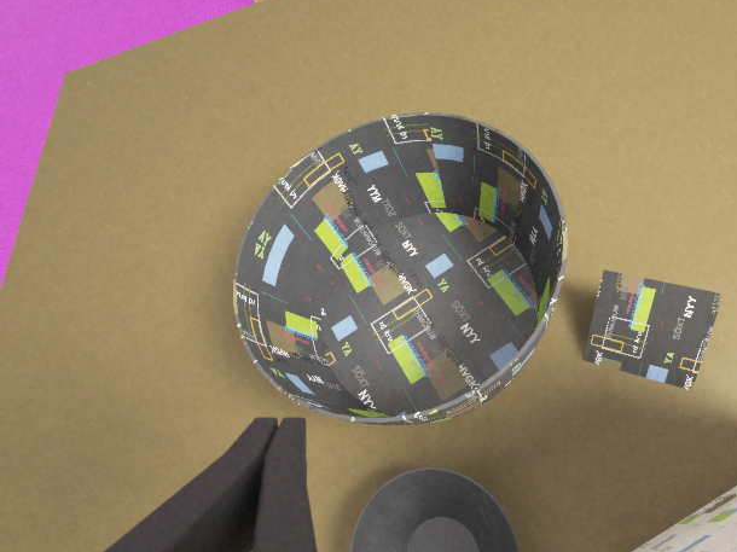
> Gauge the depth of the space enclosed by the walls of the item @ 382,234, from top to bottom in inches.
4.6
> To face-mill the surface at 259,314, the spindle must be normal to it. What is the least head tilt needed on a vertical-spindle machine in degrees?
81
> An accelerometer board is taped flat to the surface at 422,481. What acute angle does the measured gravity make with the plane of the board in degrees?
36
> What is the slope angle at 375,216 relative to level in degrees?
77
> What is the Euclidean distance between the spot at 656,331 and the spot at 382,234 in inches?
10.6
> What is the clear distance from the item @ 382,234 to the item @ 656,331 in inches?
1.4
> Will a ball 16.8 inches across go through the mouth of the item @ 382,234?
nope
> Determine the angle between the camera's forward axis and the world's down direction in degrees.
33
